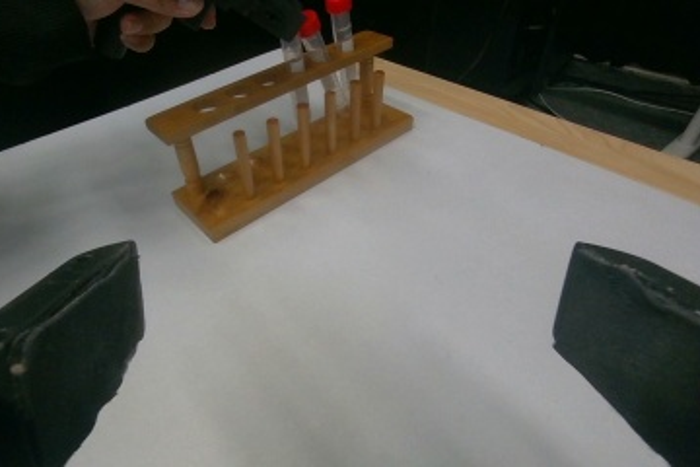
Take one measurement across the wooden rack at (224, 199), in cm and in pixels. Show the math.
Real size ~ 19.3 cm
Opposite edges: (185, 178), (381, 98)
Apparent size = sqrt((381 - 185)**2 + (178 - 98)**2) = 212 px
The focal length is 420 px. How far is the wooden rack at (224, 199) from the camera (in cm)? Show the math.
Depth = focal length * real size / apparent size = 420 * 19.3 / 212 = 38.2 cm
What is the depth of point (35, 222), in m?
0.367
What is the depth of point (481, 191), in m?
0.355
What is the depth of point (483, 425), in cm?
21.9
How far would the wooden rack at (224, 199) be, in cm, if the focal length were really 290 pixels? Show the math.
Depth = focal length * real size / apparent size = 290 * 19.3 / 212 = 26.4 cm
